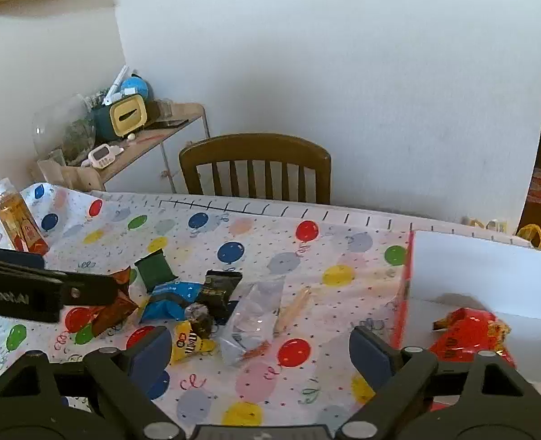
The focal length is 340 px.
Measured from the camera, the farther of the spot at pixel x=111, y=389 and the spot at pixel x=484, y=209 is the spot at pixel x=484, y=209.
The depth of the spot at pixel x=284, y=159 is 90 centimeters.
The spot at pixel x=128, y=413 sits 6 centimeters from the camera.
